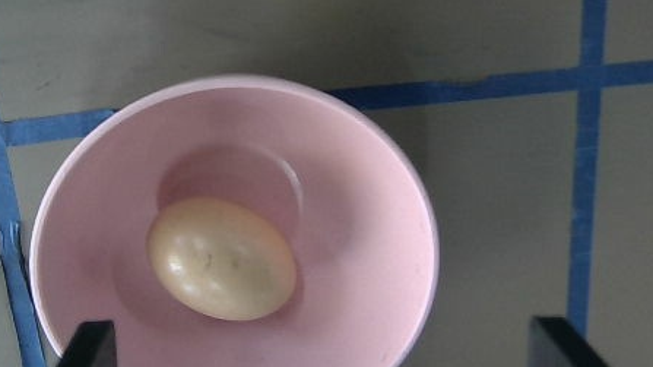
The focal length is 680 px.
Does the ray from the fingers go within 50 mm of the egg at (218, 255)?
Yes

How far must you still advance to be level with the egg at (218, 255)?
85 mm

